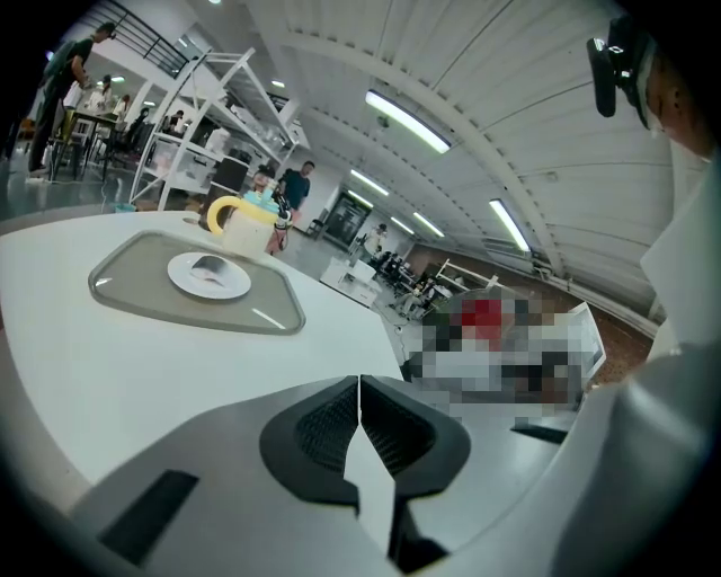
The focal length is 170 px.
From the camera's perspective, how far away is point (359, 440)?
0.548ft

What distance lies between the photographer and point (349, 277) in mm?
2917

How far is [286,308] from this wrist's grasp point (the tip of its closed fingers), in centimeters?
26.9

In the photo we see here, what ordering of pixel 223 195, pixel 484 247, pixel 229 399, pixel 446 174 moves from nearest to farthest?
1. pixel 229 399
2. pixel 223 195
3. pixel 446 174
4. pixel 484 247

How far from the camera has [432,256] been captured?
5.111 m

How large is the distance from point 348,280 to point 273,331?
2.656m

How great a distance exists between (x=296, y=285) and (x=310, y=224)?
16.826 feet

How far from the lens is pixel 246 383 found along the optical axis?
16.1 cm

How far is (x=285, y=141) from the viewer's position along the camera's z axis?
202.9cm

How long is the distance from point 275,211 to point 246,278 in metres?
0.204

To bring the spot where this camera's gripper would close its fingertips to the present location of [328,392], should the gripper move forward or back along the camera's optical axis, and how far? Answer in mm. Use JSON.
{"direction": "back", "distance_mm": 30}

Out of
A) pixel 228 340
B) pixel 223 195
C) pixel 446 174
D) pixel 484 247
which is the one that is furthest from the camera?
pixel 484 247

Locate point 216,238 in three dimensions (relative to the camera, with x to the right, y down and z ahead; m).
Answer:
(-0.405, -0.147, 0.393)

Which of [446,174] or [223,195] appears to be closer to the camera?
[223,195]

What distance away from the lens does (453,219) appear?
13.035 ft

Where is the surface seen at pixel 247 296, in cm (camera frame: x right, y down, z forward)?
(-20.6, 1.3, 28.3)

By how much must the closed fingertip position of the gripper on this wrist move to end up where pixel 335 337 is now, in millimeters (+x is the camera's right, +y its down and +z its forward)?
(-58, 48, 240)

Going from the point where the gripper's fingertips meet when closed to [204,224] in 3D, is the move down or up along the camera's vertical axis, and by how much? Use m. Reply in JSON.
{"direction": "up", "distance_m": 0.246}

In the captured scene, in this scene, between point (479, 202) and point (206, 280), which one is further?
point (479, 202)

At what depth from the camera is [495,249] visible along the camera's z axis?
10.918 feet

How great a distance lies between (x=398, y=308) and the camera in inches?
157.81

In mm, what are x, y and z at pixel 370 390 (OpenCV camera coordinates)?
(7, 58, 89)

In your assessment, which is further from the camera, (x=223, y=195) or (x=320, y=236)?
(x=320, y=236)

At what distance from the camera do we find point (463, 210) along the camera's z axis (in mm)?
3302

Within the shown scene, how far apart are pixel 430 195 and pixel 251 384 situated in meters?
4.654

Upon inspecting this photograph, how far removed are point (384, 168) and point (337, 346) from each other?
185.47 inches

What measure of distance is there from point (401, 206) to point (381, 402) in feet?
17.572
